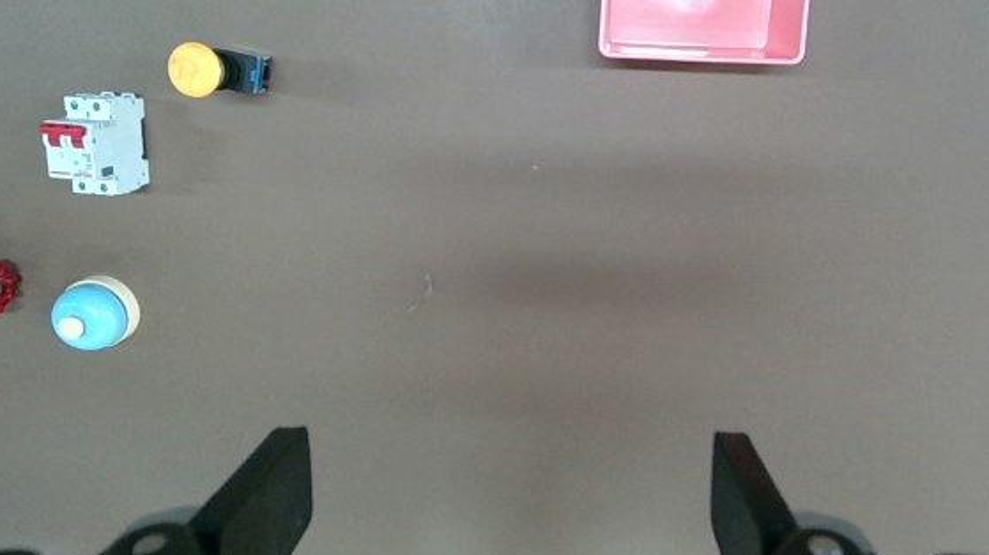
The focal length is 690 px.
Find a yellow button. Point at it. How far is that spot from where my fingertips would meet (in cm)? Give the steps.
Where the fingertips would meet: pixel (518, 449), depth ~ 16.4 cm
Yellow button: pixel (195, 69), depth ~ 48.3 cm
Ahead = object depth - fingertip depth = 48.3 - 16.4 = 31.9 cm
Right of the fingertips ~ -25.1 cm
Down from the fingertips ~ -15.3 cm
Distance = sqrt(ahead**2 + right**2 + down**2) = sqrt(31.9**2 + (-25.1)**2 + (-15.3)**2) = 43.4 cm
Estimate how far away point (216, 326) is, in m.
0.613
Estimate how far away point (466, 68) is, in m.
0.557
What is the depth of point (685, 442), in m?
0.627
